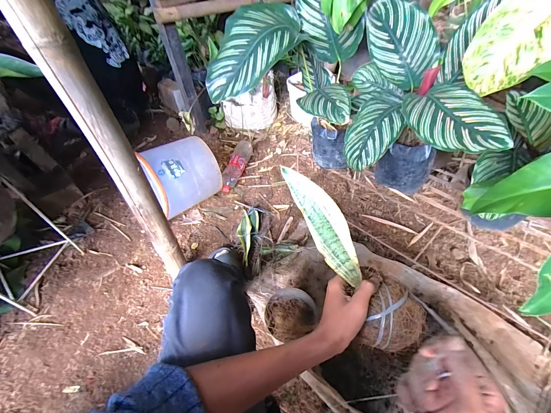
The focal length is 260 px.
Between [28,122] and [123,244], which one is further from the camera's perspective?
[28,122]

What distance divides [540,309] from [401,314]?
16.7 cm

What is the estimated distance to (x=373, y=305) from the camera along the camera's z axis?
0.36 m

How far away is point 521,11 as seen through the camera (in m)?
0.42

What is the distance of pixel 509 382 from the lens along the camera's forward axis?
0.69 m

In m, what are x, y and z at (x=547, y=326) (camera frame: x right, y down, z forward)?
(0.807, 0.357, 0.766)

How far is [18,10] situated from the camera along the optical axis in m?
0.33

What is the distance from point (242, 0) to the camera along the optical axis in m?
1.25

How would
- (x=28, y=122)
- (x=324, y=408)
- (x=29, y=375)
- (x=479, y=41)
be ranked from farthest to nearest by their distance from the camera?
(x=28, y=122) > (x=29, y=375) > (x=324, y=408) > (x=479, y=41)

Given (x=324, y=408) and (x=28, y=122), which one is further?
(x=28, y=122)

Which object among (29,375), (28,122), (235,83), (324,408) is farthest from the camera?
(28,122)

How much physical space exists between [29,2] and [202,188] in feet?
2.53

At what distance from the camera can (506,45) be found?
0.44 meters

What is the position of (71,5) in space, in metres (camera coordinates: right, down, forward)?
(-0.831, -0.821, 1.054)

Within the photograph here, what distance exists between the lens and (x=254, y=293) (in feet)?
2.85

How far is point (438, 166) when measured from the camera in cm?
126.9

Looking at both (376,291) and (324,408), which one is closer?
(376,291)

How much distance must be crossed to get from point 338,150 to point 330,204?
0.46 m

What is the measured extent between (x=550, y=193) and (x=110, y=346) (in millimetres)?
1150

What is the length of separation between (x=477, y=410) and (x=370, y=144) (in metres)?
0.49

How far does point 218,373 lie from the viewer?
32.2 centimetres

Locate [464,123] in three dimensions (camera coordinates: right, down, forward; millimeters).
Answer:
(350, -153, 479)

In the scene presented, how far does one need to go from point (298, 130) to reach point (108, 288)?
3.896ft
